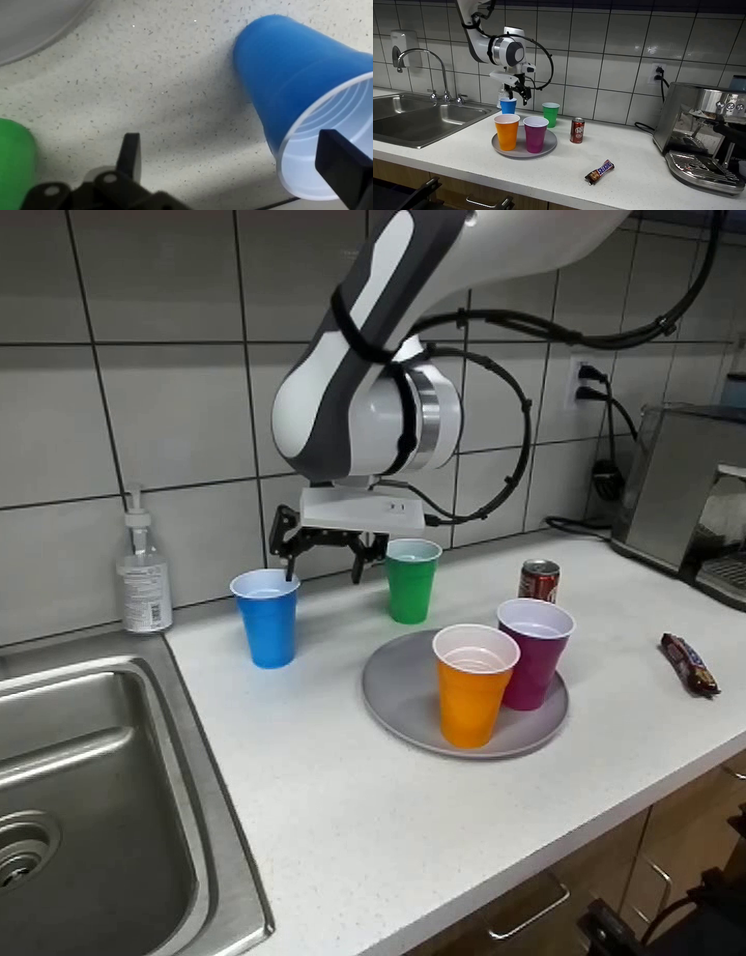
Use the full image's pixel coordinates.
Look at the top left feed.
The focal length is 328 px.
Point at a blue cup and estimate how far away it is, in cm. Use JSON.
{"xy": [285, 70], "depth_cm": 18.8}
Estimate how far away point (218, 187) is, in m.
0.36
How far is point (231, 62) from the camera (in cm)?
27.2
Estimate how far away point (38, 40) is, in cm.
22.0
